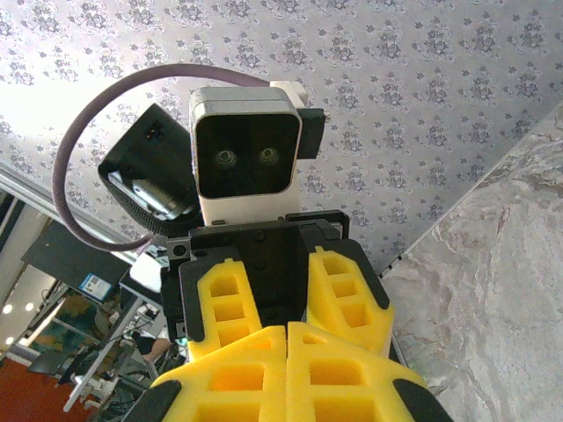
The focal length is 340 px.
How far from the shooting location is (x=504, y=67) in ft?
2.112

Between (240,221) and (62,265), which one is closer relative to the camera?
(240,221)

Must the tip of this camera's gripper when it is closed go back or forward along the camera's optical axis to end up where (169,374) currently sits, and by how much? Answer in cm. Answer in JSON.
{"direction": "back", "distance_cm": 2.6}

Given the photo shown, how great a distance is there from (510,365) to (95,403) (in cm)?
314.6

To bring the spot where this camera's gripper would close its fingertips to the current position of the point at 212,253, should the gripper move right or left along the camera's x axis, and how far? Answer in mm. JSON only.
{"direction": "left", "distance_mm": 31}

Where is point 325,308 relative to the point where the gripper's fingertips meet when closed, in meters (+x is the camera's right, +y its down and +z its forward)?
(0.015, 0.002, 0.040)

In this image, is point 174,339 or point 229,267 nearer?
point 229,267

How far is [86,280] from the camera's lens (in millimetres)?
897

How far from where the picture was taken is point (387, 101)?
2.195ft

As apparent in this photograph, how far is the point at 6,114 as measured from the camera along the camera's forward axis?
684 mm

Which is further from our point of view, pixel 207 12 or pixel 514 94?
pixel 514 94

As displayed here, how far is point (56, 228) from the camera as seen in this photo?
91.8 cm

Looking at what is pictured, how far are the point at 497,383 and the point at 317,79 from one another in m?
0.557

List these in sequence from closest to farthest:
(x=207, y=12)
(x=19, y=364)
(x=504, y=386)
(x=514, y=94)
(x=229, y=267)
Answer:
1. (x=229, y=267)
2. (x=504, y=386)
3. (x=207, y=12)
4. (x=514, y=94)
5. (x=19, y=364)

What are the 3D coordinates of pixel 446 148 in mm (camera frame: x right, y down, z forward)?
(338, -131, 705)

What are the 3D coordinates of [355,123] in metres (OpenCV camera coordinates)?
(0.146, -0.176, 0.686)

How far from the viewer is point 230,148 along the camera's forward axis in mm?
142

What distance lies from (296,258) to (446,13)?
645mm

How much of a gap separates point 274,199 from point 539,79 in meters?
0.735

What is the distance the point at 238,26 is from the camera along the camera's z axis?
61.9 centimetres

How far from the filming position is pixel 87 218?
2.518ft

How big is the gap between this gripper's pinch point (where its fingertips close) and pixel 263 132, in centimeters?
8.3

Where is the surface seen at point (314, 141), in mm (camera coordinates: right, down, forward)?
(14, -31, 152)

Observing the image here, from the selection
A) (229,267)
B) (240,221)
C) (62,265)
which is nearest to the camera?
(229,267)

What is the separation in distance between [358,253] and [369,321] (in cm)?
3.3

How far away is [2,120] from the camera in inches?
27.07

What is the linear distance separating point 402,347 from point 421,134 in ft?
1.353
